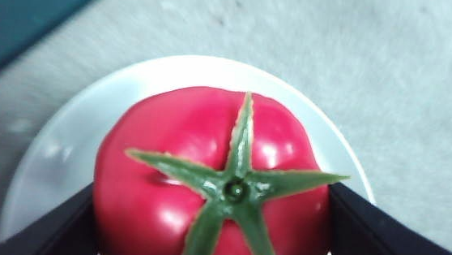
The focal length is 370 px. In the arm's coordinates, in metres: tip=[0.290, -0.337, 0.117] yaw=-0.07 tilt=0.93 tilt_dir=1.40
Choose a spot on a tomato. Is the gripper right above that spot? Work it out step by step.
Tomato: at (258, 239)
Going straight down, the gripper lands at: (218, 186)
Offset right in the image ~ 0.005 m
Offset up in the image ~ -0.023 m
Image right, in the arm's axes = (cos(yaw), sin(yaw)) = (cos(-0.07), sin(-0.07)) = (0.998, -0.070)
Image up, in the arm's axes = (-sin(yaw), cos(yaw)) = (0.070, 0.998)
Move = offset right * image right + offset up * image up = 0.005 * (0.998, -0.070) + (-0.023) * (0.070, 0.998) = (0.003, -0.023) m
New position = tip + move = (0.290, -0.337) + (0.003, -0.023) = (0.293, -0.360) m
Distance to move = sqrt(0.003**2 + (-0.023)**2) = 0.023 m
Lined up (within 0.02 m)? 0.023 >= 0.02, so no
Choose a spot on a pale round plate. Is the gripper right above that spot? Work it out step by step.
Pale round plate: at (55, 170)
Going straight down, the gripper lands at: (218, 186)
Offset right in the image ~ -0.075 m
Offset up in the image ~ 0.030 m
Image right, in the arm's axes = (cos(yaw), sin(yaw)) = (cos(-0.07), sin(-0.07)) = (0.998, -0.070)
Image up, in the arm's axes = (-sin(yaw), cos(yaw)) = (0.070, 0.998)
Move = offset right * image right + offset up * image up = -0.075 * (0.998, -0.070) + 0.030 * (0.070, 0.998) = (-0.073, 0.035) m
New position = tip + move = (0.290, -0.337) + (-0.073, 0.035) = (0.217, -0.302) m
Distance to move = sqrt((-0.073)**2 + 0.035**2) = 0.081 m
Lined up (within 0.02 m)? 0.081 >= 0.02, so no
